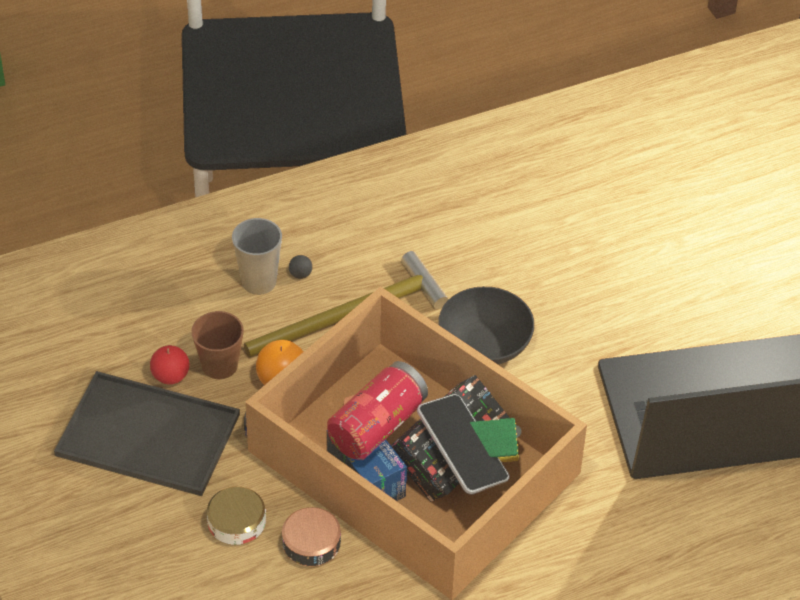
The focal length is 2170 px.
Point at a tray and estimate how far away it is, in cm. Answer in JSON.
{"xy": [148, 433], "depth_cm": 328.6}
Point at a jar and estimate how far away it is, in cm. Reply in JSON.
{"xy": [377, 410], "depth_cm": 313.1}
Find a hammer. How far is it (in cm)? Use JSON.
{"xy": [341, 311], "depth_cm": 342.3}
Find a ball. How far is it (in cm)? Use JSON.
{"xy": [300, 266], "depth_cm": 346.9}
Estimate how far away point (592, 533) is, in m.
3.185
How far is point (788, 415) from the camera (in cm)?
317.0
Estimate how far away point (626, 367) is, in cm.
337.5
